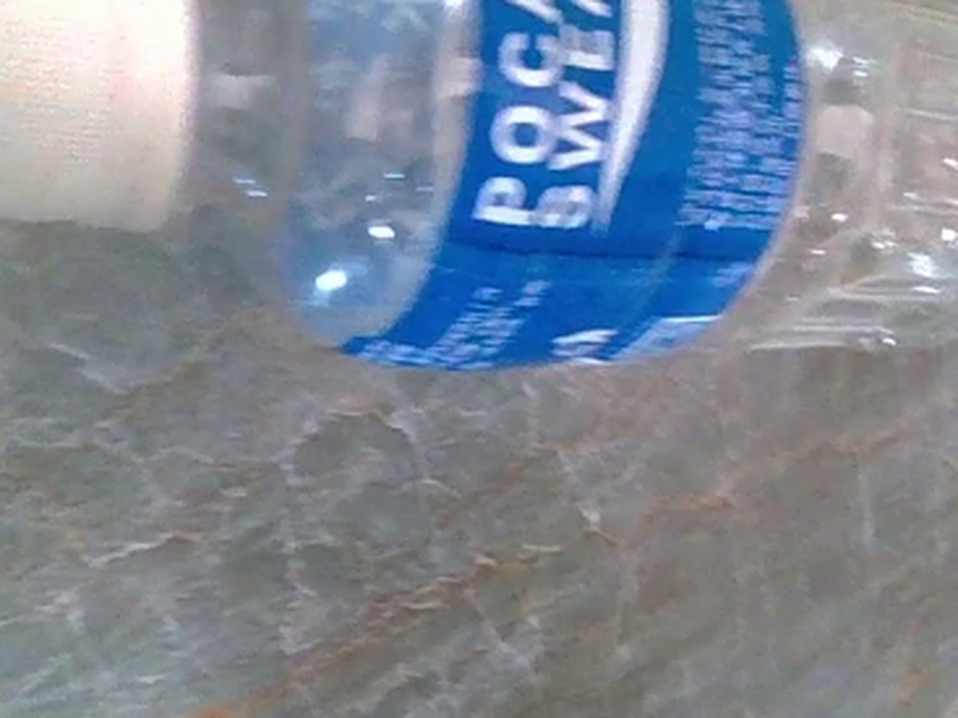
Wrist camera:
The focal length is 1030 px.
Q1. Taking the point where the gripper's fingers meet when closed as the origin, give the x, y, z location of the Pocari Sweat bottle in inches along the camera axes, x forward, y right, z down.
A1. (0.2, 0.1, -2.2)

